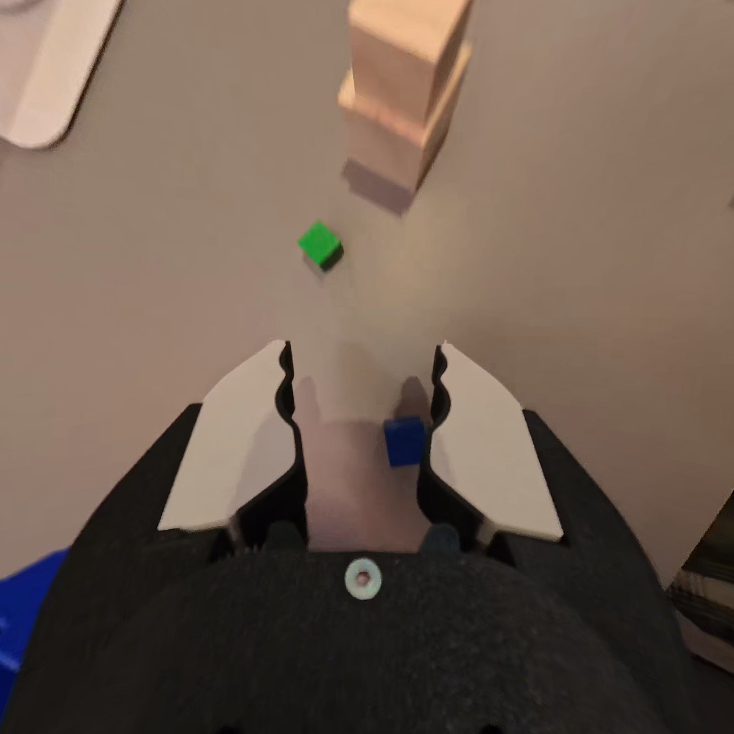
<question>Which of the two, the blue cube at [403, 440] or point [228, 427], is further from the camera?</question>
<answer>the blue cube at [403, 440]</answer>
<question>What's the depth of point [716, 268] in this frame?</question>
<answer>19.8 centimetres</answer>
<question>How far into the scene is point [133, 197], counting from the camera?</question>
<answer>21.5 centimetres</answer>
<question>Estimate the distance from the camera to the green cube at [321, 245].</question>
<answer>19.1 centimetres</answer>
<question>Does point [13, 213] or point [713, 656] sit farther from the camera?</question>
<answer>point [713, 656]</answer>
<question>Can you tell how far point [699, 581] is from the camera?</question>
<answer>28.9 centimetres</answer>
